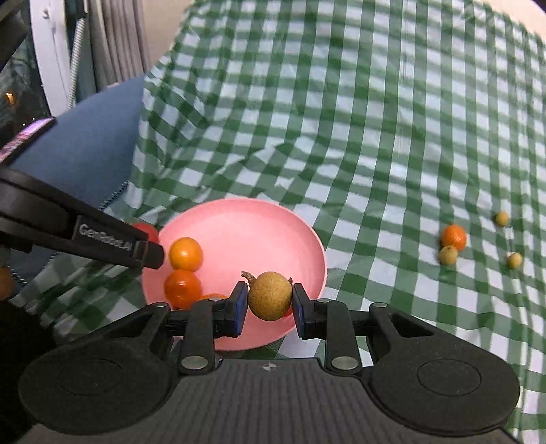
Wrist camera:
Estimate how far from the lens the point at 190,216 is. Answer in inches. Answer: ~12.4 in.
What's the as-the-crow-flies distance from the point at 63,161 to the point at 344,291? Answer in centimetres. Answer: ~38.0 cm.
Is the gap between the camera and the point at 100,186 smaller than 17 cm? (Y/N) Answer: N.
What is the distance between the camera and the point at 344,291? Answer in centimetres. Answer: ~26.3 cm.
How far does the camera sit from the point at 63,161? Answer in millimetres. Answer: ~240 mm.
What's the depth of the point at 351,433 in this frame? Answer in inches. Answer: ~1.3 in.
